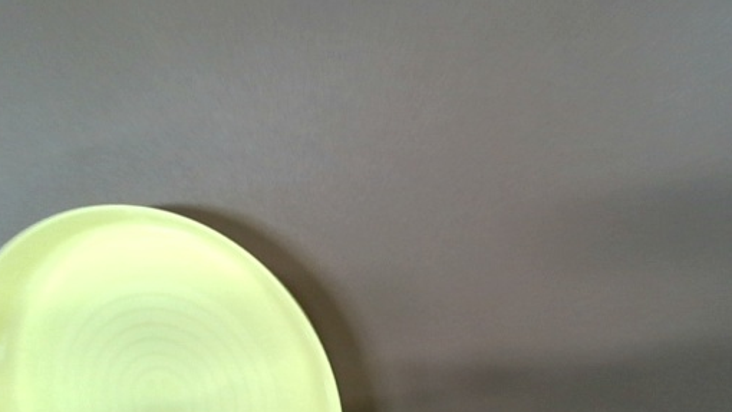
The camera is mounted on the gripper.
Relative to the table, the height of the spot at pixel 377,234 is 0 mm.
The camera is 220 mm above the table.
